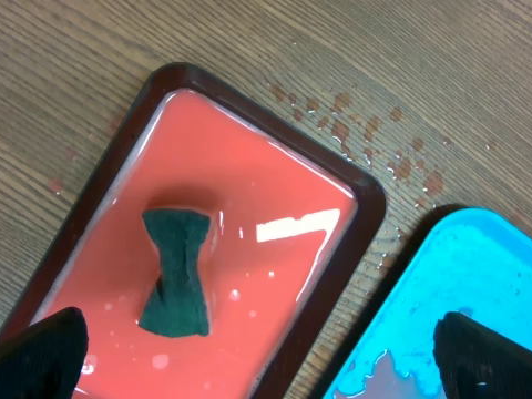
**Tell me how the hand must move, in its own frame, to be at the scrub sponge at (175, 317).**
5.9 cm left, 10.9 cm down and 11.6 cm forward

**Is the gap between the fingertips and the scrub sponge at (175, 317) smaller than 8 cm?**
no

